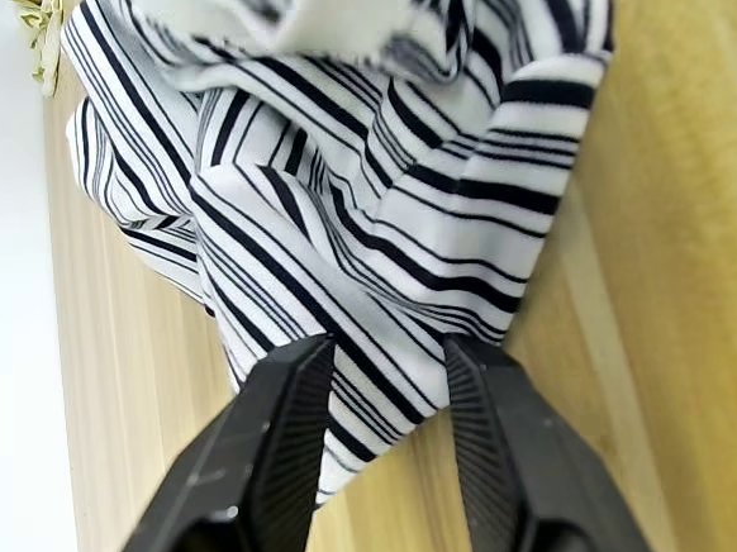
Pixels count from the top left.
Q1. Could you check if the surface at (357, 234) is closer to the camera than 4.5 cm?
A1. Nope

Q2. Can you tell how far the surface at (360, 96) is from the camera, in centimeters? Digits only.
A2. 10.0

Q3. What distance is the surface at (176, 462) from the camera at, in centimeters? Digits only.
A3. 5.7

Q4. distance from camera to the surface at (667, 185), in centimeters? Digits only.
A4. 7.2

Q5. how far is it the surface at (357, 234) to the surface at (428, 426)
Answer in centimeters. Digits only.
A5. 5.7

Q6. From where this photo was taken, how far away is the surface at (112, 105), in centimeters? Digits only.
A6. 14.7

